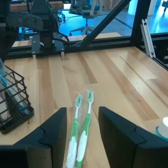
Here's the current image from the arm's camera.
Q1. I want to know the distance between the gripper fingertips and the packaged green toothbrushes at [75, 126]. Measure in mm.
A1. 207

